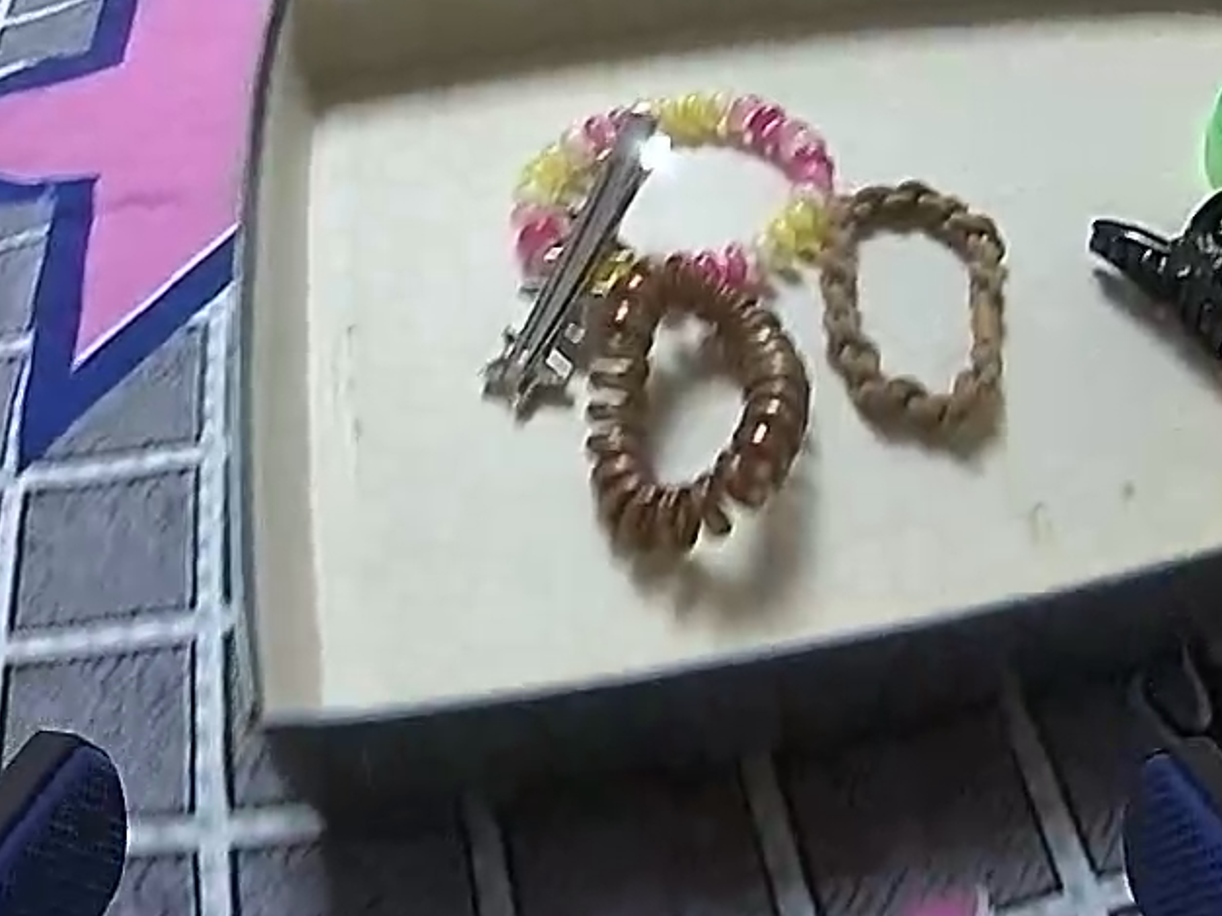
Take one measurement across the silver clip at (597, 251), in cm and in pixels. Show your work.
Actual size ~ 5.4 cm
Edges: (513, 406), (644, 167)
Apparent size = sqrt((644 - 513)**2 + (406 - 167)**2) = 273 px
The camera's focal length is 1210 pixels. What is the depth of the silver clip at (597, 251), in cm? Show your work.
Distance = focal length * actual size / apparent size = 1210 * 5.4 / 273 = 23.9 cm
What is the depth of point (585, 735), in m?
0.16
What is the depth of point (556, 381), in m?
0.23
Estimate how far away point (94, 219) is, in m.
0.27
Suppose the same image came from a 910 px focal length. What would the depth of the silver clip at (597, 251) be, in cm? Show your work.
Distance = focal length * actual size / apparent size = 910 * 5.4 / 273 = 18.0 cm
